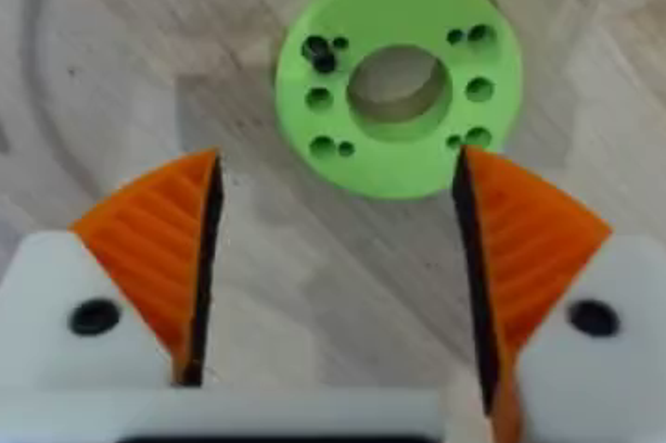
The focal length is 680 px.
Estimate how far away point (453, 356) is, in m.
0.322
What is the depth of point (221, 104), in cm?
26.6
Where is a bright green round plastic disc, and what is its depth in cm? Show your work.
Pixel: (390, 4)
Opposite edges: (302, 156), (492, 4)
Apparent span = sqrt((492 - 302)^2 + (156 - 4)^2) = 243 px
Physical span ≈ 8.7 cm
Depth = focal length * physical span / apparent span = 680 * 8.7 / 243 = 24.3 cm
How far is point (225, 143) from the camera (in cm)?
27.3
